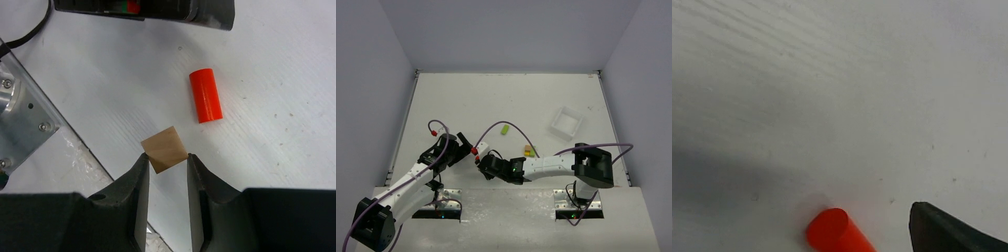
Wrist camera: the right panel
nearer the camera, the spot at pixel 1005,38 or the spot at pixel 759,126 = The spot at pixel 759,126.
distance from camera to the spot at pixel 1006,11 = 24.5 cm.
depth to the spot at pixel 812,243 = 19.1 cm.
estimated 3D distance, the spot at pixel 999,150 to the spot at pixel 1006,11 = 8.7 cm.
